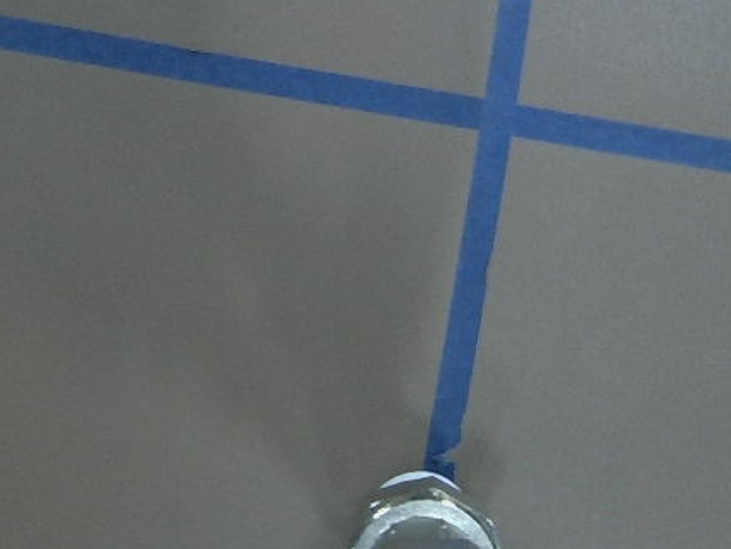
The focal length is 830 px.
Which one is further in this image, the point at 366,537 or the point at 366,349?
the point at 366,349

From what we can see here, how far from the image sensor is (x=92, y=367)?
0.26 meters

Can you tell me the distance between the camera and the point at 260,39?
25.9 cm

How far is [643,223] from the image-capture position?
249 mm

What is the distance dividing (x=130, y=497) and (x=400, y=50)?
0.524 feet

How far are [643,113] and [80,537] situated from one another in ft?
0.71

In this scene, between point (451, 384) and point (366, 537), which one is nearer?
point (366, 537)

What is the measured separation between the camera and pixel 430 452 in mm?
255

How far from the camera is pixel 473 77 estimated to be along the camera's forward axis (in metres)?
0.25

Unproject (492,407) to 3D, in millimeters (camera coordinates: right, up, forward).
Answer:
(39, -41, 253)

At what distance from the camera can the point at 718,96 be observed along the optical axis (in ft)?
0.81

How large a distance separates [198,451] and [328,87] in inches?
4.65

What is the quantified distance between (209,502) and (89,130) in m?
0.12

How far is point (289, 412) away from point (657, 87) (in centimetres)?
15.1

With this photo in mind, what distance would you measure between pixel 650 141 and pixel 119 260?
0.549 feet

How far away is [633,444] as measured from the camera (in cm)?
25.0

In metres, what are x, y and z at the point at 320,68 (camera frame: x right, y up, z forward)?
(-0.014, 0.064, 0.257)

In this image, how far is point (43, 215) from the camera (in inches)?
10.40

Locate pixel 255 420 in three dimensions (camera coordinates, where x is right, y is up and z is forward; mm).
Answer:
(-33, -44, 259)

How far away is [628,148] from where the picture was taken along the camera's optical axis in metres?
0.25

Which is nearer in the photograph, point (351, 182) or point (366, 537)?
point (366, 537)
